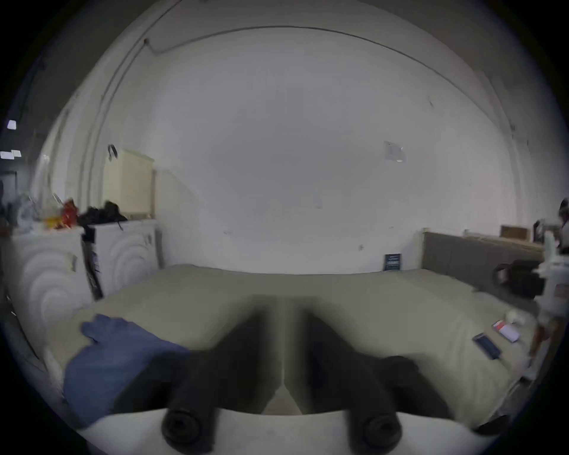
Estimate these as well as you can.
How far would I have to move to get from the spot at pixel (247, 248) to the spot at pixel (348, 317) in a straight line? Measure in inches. 32.1in
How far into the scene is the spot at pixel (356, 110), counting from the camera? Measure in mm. 1077mm
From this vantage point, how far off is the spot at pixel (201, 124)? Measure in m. 1.078m
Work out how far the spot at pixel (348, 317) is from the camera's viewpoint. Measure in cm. 57.8cm
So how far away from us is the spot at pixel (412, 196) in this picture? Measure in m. 1.137m
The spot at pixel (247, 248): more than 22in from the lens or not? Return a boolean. true
